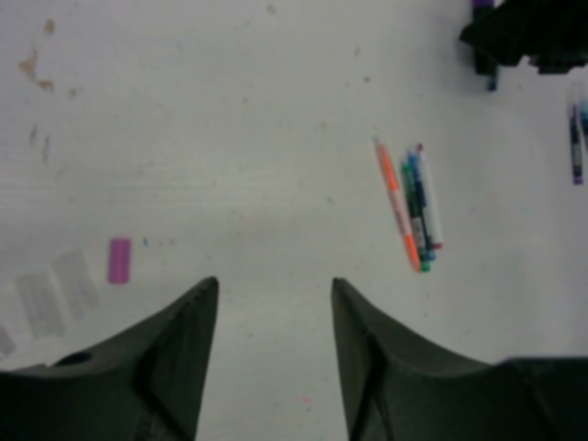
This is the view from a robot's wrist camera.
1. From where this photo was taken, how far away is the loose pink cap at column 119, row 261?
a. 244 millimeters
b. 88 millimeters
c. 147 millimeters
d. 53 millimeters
a
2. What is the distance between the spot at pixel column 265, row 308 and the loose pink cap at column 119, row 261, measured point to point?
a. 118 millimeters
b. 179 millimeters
a
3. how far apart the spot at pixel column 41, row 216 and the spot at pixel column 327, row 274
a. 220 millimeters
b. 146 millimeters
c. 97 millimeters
a
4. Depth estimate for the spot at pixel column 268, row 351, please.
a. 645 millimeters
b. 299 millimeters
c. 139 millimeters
b
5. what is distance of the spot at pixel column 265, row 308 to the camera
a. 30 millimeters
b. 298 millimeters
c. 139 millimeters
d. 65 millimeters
b
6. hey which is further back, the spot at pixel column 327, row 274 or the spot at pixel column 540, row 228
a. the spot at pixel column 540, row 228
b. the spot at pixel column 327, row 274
a
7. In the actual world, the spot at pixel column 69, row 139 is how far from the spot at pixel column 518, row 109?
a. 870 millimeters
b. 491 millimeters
b
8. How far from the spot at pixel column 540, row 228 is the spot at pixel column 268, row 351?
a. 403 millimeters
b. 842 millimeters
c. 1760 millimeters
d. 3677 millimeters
a
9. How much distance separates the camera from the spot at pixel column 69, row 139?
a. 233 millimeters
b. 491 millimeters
a
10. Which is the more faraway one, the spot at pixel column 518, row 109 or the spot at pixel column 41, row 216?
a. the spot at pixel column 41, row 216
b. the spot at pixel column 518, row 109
b
